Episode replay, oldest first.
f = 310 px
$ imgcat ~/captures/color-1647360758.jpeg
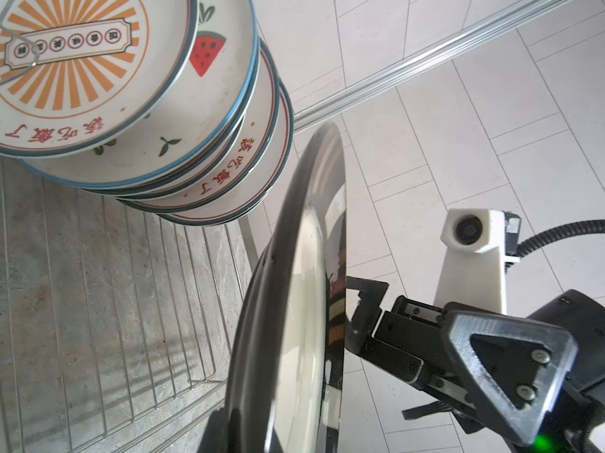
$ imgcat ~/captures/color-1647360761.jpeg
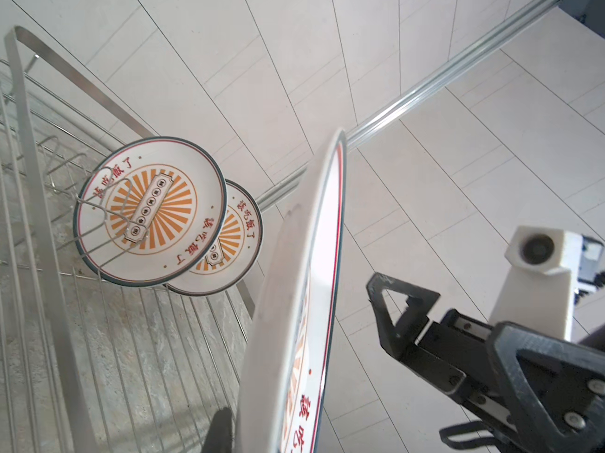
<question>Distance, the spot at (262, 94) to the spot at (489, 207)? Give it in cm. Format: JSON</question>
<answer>{"answer_cm": 55.3}</answer>
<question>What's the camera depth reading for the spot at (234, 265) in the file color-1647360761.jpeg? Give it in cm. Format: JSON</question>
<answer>{"answer_cm": 42.7}</answer>
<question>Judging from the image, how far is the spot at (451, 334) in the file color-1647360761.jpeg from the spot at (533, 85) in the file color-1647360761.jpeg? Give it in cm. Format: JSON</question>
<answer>{"answer_cm": 77.7}</answer>
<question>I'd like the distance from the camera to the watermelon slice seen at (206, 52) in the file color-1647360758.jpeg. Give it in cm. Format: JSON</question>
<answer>{"answer_cm": 22.9}</answer>
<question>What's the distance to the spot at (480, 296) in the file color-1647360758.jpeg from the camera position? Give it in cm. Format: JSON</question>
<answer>{"answer_cm": 26.8}</answer>
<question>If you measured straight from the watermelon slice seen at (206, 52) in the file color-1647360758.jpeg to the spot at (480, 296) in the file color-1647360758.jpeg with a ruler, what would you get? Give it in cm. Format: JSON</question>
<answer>{"answer_cm": 26.8}</answer>
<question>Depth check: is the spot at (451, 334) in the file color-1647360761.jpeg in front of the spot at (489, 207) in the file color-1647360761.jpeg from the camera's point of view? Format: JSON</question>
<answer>{"answer": true}</answer>
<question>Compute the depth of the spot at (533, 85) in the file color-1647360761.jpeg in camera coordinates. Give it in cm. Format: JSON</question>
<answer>{"answer_cm": 85.9}</answer>
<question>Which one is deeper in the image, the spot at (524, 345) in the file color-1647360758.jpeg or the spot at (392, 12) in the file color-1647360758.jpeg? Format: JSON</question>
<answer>{"answer": "spot at (392, 12) in the file color-1647360758.jpeg"}</answer>
